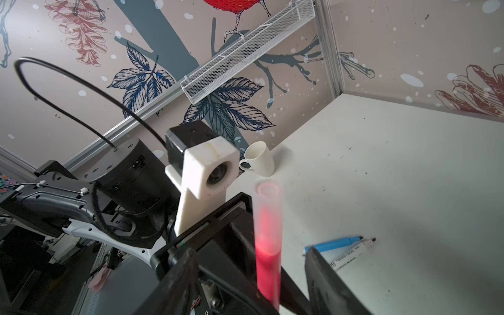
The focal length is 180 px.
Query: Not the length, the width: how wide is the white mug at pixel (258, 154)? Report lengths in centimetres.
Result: 10.3 centimetres
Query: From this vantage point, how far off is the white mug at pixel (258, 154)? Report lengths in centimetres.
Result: 60.6 centimetres
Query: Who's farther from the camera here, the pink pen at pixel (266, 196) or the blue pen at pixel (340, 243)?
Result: the blue pen
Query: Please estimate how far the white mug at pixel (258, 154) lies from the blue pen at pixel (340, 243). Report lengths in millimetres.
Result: 336 millimetres
